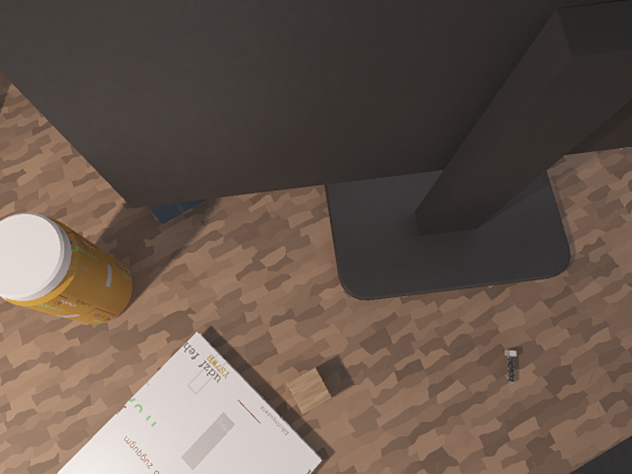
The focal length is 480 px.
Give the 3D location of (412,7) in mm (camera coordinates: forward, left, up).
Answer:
(209, -40, 97)

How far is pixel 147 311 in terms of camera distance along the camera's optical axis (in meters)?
0.455

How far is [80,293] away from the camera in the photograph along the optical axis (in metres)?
0.357

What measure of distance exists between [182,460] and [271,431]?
0.260 ft

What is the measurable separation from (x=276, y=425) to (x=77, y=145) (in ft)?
0.914

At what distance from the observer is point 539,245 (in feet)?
1.567

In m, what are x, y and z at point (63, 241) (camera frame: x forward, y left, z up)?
(0.325, 0.176, -0.003)

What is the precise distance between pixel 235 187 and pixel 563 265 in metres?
0.317

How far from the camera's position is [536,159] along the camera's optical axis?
327 millimetres

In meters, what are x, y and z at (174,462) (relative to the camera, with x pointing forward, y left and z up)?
(0.403, 0.121, -0.192)

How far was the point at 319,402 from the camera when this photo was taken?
0.411 m

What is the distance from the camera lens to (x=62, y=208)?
0.480 m

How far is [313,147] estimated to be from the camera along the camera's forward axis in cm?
32.1

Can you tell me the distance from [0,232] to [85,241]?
0.060 metres

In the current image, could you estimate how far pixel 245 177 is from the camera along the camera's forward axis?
349 mm

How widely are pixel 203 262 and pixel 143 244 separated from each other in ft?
0.211

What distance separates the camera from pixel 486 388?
0.448m
